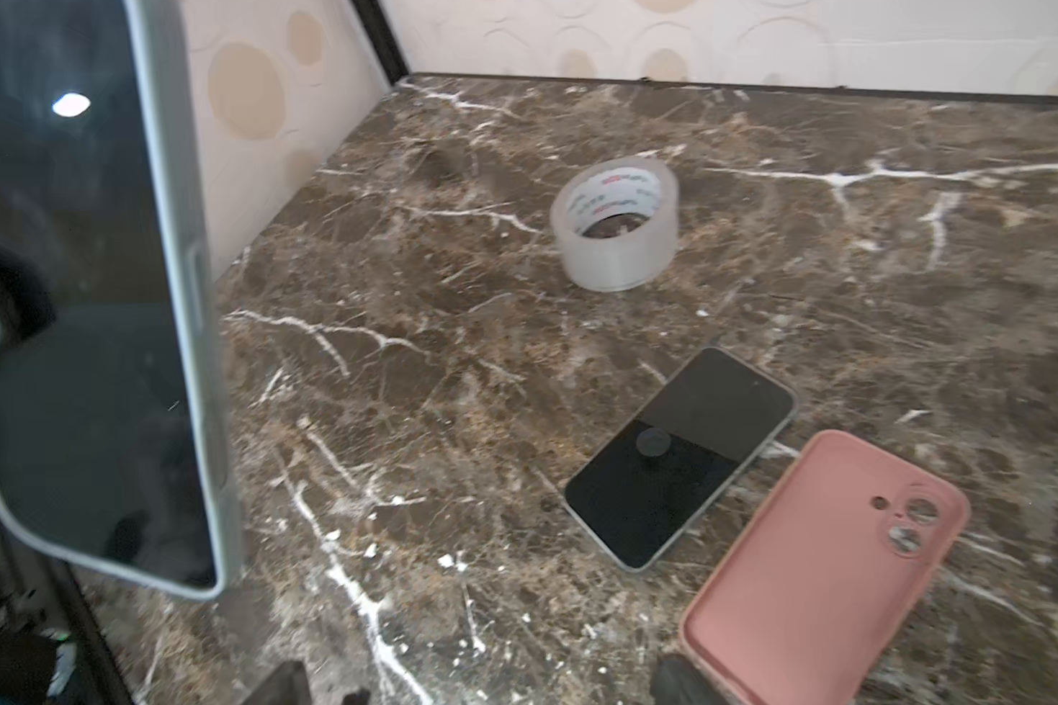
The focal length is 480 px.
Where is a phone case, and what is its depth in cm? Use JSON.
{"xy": [807, 598], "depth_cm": 25.4}
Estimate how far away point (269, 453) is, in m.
0.45
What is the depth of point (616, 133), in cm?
49.3
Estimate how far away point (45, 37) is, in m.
0.08
